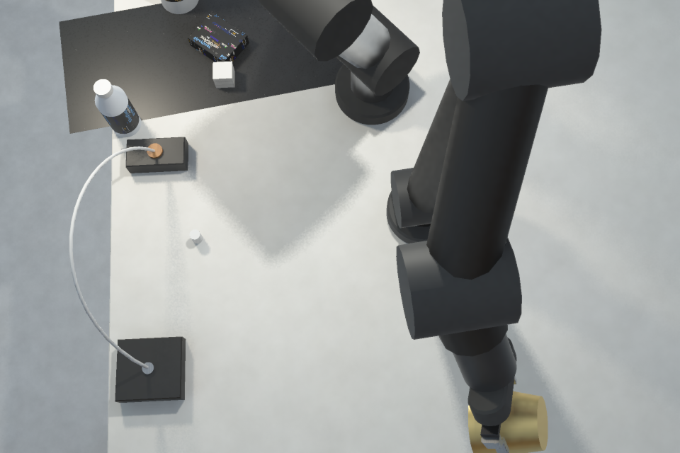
What is the depth value of the cap at pixel (x=195, y=236)?
1) 4.0 metres
2) 2.3 metres
3) 7.0 metres
4) 1.3 metres
Answer:
4
At what distance from the camera does the box at pixel (x=218, y=39) appear?
1) 0.9 metres
2) 2.1 metres
3) 1.4 metres
Answer:
3
how far is the cap at pixel (x=195, y=236) from the box at pixel (x=218, y=39) in real life
1) 0.3 metres
2) 0.4 metres
Answer:
2
Checking: how far is the block at pixel (x=224, y=74) from my camera right now?
1) 0.7 metres
2) 1.4 metres
Answer:
2
Identify whichever of point (x=98, y=407) and point (x=414, y=32) lies farther from the camera.
1) point (x=414, y=32)
2) point (x=98, y=407)
Answer:
2
Range to the bottle at pixel (x=116, y=108)?
1) 2.8 metres
2) 1.3 metres
3) 1.9 metres
Answer:
2
